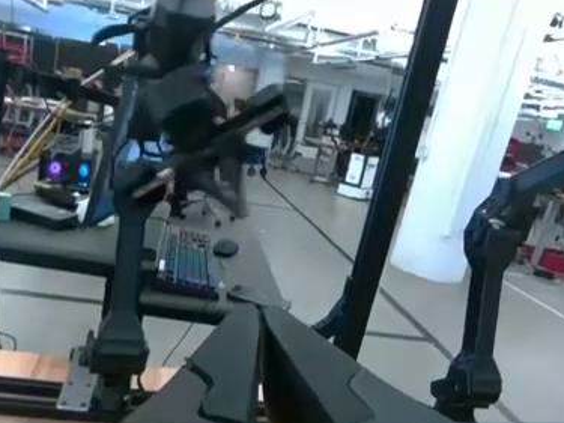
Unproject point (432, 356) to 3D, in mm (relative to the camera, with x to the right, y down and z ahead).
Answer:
(947, 926, 3211)

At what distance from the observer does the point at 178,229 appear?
1.484 m

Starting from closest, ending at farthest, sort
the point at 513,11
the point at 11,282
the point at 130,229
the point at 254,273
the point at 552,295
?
the point at 130,229 → the point at 254,273 → the point at 11,282 → the point at 513,11 → the point at 552,295

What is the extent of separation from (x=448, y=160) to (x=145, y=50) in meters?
4.224

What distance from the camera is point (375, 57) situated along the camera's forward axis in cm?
518.6

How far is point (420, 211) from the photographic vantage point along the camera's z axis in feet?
15.177

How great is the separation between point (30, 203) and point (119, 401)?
25.01 inches

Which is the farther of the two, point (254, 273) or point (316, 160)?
point (316, 160)

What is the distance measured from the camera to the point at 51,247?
1.006 m

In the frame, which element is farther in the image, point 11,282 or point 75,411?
point 11,282

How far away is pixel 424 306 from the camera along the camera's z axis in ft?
13.375

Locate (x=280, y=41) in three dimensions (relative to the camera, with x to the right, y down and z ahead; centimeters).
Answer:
(-3.5, -170.7, 505.1)

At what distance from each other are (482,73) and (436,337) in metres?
2.161

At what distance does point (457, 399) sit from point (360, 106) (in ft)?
15.510

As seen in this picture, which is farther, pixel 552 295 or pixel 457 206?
pixel 552 295

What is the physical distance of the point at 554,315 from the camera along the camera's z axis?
4539 millimetres

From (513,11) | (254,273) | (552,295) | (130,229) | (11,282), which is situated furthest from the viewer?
(552,295)

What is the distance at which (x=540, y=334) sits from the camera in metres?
4.082

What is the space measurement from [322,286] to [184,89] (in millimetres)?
3452

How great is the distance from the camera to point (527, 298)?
4.958m

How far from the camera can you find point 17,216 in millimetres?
1108

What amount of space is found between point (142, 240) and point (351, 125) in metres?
4.863

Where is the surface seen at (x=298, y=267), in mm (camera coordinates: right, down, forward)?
(124, 466, 4091)
